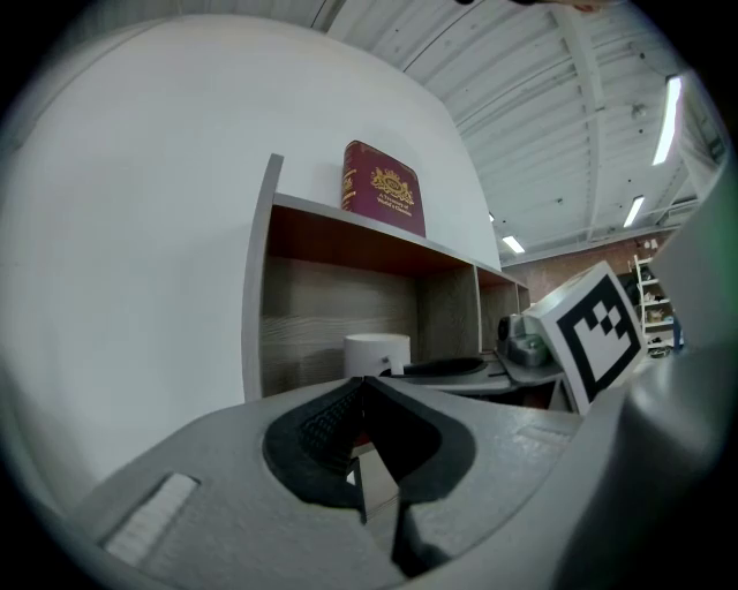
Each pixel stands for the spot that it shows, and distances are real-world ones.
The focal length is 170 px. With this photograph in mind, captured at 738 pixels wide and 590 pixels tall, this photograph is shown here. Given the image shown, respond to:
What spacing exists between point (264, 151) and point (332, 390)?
0.374 m

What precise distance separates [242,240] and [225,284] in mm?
66

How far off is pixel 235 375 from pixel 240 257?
157 millimetres

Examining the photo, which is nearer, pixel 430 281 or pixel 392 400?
pixel 392 400

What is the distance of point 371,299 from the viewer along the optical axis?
1.024 feet

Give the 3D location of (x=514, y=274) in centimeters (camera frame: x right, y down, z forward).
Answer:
(425.4, -53.4, 414.5)

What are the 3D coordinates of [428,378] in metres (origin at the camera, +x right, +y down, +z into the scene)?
(0.043, 0.061, 0.112)

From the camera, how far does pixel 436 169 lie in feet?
1.720

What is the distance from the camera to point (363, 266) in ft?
0.953

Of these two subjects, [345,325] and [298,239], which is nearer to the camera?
[298,239]

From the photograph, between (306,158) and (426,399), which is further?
(306,158)

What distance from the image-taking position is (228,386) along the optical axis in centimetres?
17.4

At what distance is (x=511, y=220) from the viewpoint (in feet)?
8.824

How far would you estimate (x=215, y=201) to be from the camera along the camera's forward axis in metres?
0.187

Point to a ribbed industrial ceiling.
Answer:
[552, 70]

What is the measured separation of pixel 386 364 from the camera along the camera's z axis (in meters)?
0.169

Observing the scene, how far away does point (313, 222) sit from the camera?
147 millimetres

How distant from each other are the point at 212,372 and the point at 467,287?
0.401 metres
